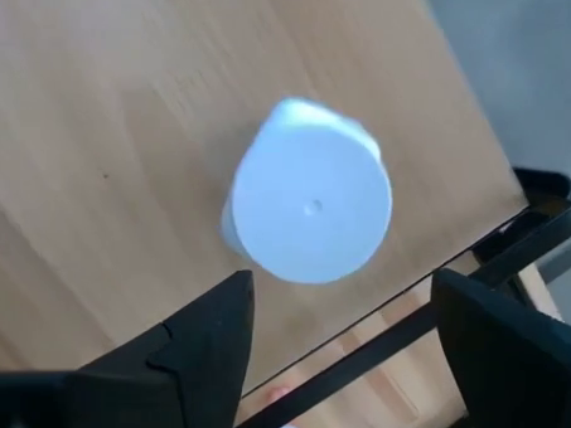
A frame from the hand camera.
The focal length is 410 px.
Distance of the blue label at pixel (309, 209) from the lens?
97mm
How far do you reckon the spot at (130, 296) is from the spot at (241, 19)?
125mm
For this image, is the spot at (241, 19) less than 72mm away from the camera? Reply YES or NO.
NO
What is the distance between the camera and the spot at (208, 267)?
182mm
If I drew a straight line from the blue label at pixel (309, 209) to the spot at (275, 169), how long would it be?
13mm
Estimate how far from the lens the spot at (124, 72) is.
163mm
